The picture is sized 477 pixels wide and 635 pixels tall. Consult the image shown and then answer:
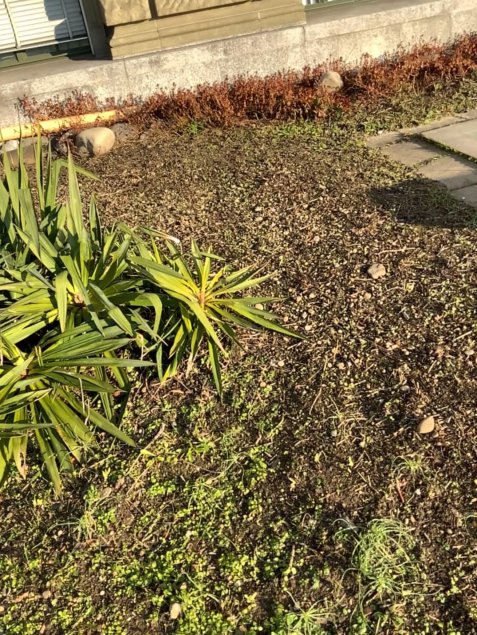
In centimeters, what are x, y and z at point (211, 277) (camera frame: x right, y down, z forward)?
(-11, -17, 236)

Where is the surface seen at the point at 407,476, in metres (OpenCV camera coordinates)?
(0.47, 0.44, 1.62)

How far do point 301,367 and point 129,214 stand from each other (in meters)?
1.85

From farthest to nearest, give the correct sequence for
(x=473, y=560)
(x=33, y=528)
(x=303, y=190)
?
(x=303, y=190) → (x=33, y=528) → (x=473, y=560)

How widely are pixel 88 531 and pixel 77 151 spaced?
369 centimetres

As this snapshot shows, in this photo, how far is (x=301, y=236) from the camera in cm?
297

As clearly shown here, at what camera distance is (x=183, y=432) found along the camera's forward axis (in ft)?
6.32

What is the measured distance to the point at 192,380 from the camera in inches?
83.0

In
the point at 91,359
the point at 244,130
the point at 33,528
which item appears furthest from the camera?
the point at 244,130

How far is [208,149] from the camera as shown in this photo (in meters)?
4.41

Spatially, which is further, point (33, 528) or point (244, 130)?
point (244, 130)

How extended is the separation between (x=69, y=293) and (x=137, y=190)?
184 cm

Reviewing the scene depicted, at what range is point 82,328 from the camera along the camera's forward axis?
2.14m

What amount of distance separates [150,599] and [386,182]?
273 centimetres

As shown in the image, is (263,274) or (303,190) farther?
(303,190)

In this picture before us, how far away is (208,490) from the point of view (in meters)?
1.71

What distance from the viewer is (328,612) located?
1374 millimetres

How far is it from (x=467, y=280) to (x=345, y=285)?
0.50 meters

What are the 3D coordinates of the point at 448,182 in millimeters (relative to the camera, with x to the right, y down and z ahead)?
(1231, -795, 3356)

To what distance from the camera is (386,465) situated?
1662mm

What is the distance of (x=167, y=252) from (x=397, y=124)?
2735mm

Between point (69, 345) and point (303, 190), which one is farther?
point (303, 190)

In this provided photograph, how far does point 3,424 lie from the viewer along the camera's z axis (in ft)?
6.36
